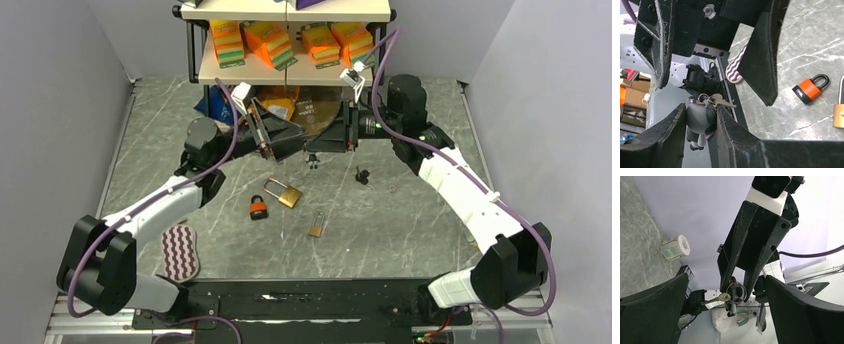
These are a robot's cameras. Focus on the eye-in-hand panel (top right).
Operator: What's the real length of the orange padlock at pixel (810, 88), longest dimension? Use cm.
Robot: Around 7.3 cm, longest side.
Operator: Can you estimate how wide the orange padlock at pixel (810, 88) actually is? Use cm.
Robot: It's about 4.3 cm across.
Operator: What distance is the orange padlock at pixel (810, 88) from the camera at? Use cm.
Robot: Looks like 39.6 cm.
